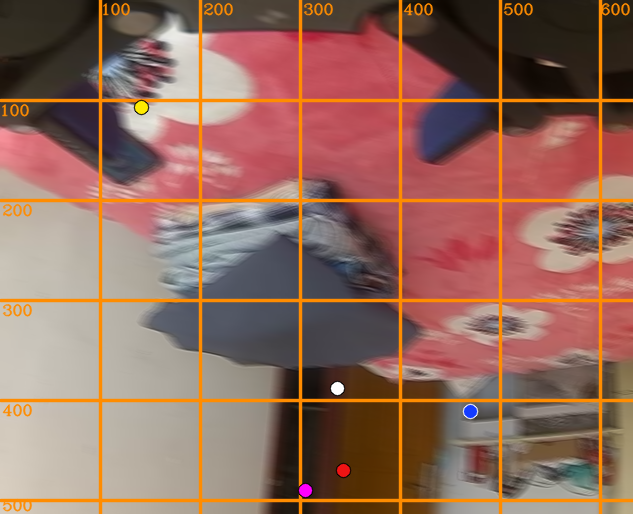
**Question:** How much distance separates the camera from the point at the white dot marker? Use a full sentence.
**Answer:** The camera is separated from the point at the white dot marker by 293 centimeters.

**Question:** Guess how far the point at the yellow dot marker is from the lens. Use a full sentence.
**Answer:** The camera is separated from the point at the yellow dot marker by 40 centimeters.

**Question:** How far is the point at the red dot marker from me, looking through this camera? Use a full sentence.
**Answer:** The point at the red dot marker appears at a camera distance of 264 centimeters.

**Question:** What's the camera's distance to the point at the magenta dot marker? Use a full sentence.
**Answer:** As far as I can tell, the point at the magenta dot marker is 289 centimeters from the camera.

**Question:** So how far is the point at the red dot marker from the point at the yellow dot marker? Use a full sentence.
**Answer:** Measured in 3D, the distance from the point at the red dot marker to the point at the yellow dot marker is 270 centimeters.

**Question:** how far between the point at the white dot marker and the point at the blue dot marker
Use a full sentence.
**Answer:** The direct distance between the point at the white dot marker and the point at the blue dot marker works out to 96 centimeters.

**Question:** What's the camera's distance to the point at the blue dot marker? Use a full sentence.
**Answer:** The depth at the point at the blue dot marker is 225 centimeters.

